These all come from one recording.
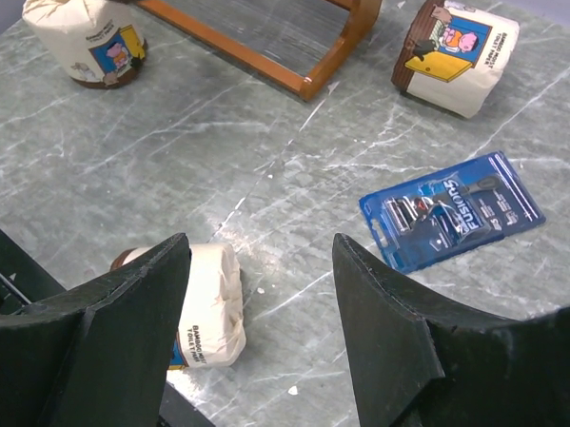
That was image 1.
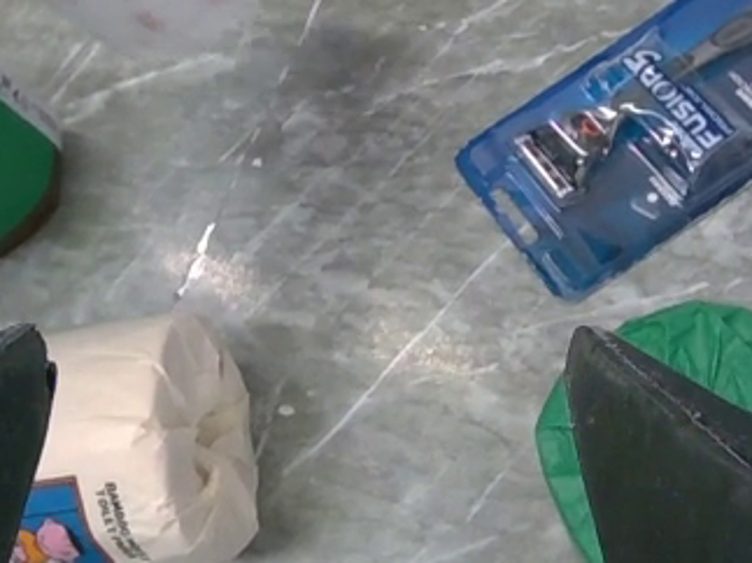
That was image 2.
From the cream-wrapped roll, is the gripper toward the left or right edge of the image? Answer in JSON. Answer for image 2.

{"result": "right"}

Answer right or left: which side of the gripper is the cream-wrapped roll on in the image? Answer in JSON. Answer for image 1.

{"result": "right"}

